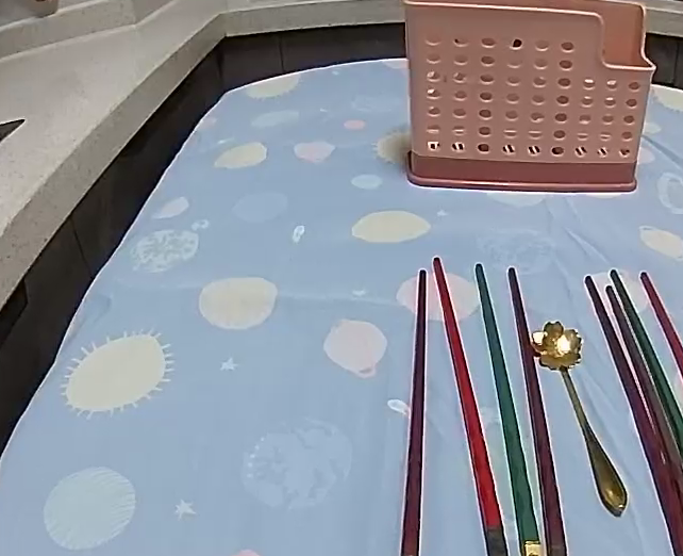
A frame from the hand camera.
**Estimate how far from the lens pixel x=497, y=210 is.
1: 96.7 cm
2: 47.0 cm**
2

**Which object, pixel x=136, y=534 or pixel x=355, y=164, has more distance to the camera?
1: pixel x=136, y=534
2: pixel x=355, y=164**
2

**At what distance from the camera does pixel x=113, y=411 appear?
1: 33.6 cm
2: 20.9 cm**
1

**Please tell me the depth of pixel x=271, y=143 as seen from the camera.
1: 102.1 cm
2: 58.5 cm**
2

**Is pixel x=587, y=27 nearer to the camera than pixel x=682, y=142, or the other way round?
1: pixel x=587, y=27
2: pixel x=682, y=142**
1

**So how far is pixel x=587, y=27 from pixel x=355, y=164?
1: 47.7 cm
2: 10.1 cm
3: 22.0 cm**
3

